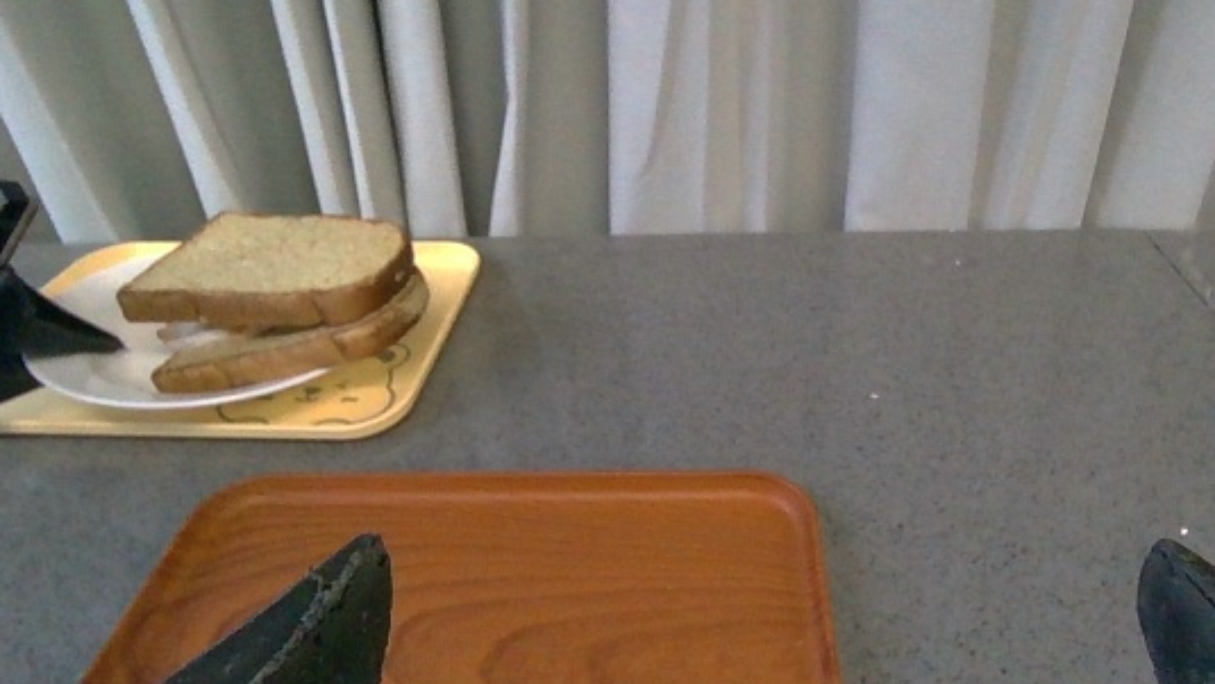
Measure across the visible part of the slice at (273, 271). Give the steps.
Real span ~ 15.7 cm
Endpoints: (149, 268), (408, 275)
Span in the image = sqrt((408 - 149)**2 + (275 - 268)**2) = 259 px
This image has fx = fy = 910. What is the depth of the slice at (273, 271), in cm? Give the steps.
Distance = focal length * real span / span in the image = 910 * 15.7 / 259 = 55.2 cm
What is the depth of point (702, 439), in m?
0.50
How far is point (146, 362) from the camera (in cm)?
55.4
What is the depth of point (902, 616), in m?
0.40
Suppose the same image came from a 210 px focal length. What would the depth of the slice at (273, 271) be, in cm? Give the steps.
Distance = focal length * real span / span in the image = 210 * 15.7 / 259 = 12.7 cm
